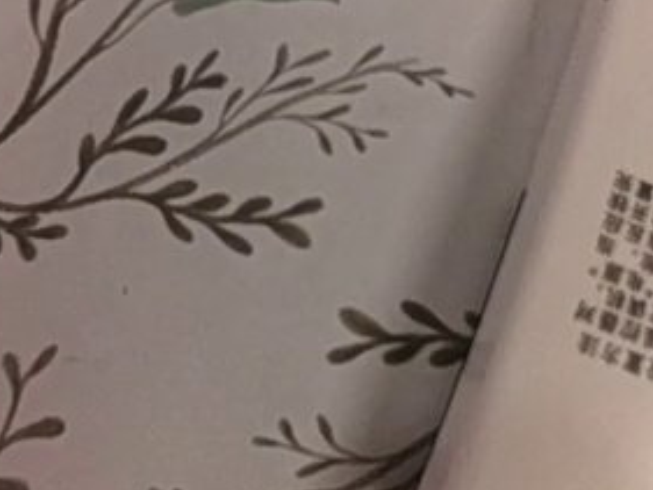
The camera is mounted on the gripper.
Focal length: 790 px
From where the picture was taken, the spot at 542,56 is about 126 millimeters away.
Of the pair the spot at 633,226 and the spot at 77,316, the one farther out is the spot at 77,316.
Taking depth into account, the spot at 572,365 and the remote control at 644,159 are 28 millimeters apart.
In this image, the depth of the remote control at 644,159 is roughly 93 millimeters.
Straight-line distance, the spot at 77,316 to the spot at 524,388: 65 millimeters.
